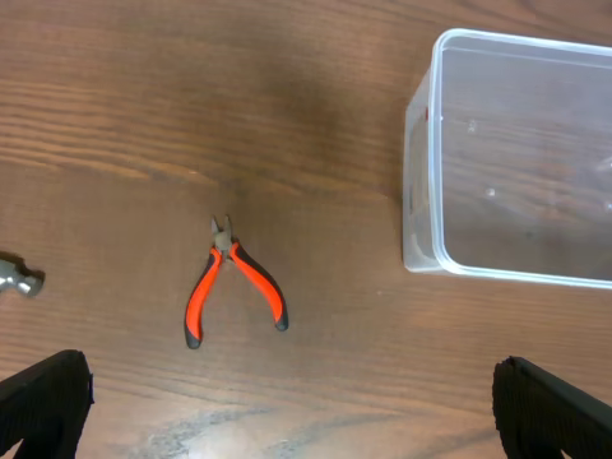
Operator: How far is the container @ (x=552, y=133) displaced sideways from the gripper fingers? (in inches) Tell me briefly.
Robot: Maybe 10.2 inches to the right.
Operator: What side-to-side motion aligns the claw with the hammer? (in inches) Tell me briefly.
Robot: Roughly 8.9 inches to the left for the hammer.
Operator: Along the direction of approach, how far does the hammer lie ahead of the tips? (in inches) Tell me briefly.
Robot: That'd be 7.9 inches.
